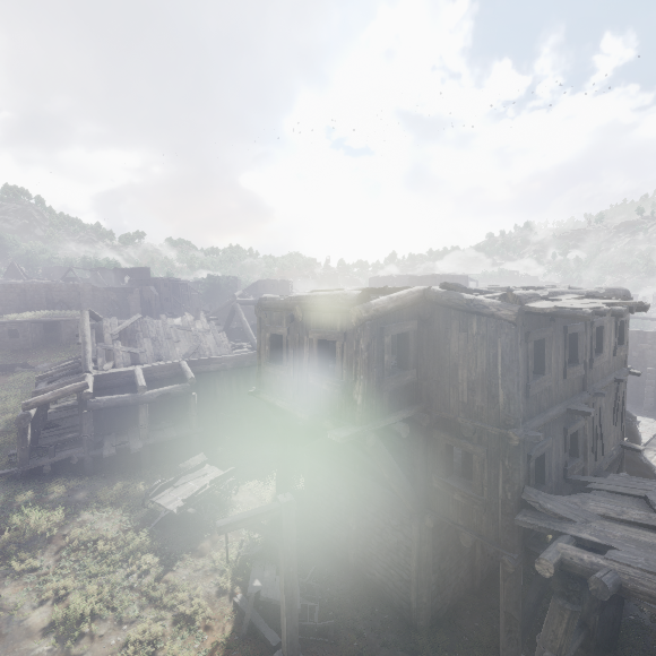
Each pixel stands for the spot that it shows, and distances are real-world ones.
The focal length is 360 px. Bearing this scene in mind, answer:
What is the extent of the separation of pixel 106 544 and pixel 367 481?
9055 mm

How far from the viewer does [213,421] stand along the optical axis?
20.7 meters

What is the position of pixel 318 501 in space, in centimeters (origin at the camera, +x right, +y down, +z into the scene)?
(-36, 629, 1287)

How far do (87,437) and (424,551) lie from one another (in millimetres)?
14678

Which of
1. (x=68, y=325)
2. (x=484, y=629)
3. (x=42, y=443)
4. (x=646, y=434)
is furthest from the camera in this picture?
(x=68, y=325)

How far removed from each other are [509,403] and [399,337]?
9.40ft

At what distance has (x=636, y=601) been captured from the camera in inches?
337

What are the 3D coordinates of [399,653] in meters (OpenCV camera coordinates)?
(1.83, 8.33, 9.06)

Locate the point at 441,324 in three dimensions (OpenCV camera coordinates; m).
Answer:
(2.84, -0.08, 9.18)

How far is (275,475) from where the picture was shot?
54.1 ft

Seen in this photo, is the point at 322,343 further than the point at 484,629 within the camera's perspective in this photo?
No

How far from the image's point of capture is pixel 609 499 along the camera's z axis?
7960 mm

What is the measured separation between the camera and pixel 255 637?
9067 millimetres

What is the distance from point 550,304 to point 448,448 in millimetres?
4152

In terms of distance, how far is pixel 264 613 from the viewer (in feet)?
31.9

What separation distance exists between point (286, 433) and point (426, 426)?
7.44 meters

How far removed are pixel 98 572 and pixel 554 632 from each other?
39.2 feet

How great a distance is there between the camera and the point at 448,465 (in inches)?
362

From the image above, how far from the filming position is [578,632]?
7.72 m

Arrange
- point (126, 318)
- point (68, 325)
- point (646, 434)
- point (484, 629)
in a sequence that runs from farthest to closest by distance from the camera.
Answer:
point (126, 318), point (68, 325), point (646, 434), point (484, 629)

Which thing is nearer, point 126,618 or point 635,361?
point 126,618

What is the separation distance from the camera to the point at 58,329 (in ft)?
118
